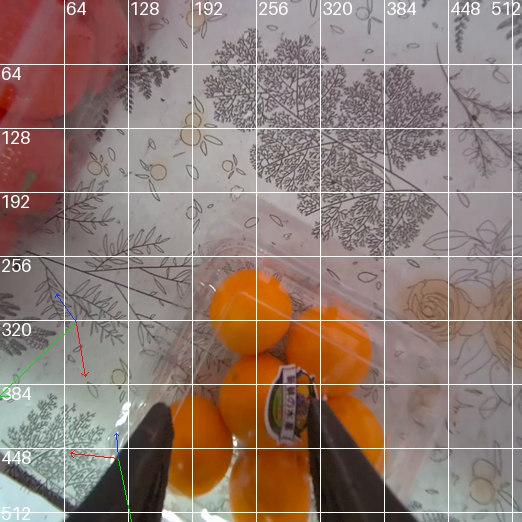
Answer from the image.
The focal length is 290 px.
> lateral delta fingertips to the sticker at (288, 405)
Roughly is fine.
16 mm to the right
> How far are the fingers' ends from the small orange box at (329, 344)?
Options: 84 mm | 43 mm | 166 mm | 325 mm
43 mm
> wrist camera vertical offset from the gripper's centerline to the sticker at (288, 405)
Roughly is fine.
4 mm up
